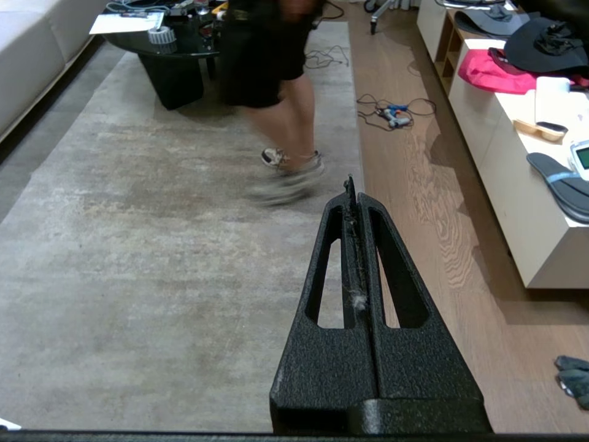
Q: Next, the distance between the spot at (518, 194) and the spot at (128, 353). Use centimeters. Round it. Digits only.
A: 133
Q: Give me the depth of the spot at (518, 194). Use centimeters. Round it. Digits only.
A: 126
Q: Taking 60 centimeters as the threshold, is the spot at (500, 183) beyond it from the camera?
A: Yes
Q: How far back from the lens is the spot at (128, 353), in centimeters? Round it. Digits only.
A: 121
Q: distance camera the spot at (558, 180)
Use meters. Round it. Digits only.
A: 1.05
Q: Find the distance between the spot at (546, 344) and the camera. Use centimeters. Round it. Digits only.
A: 118
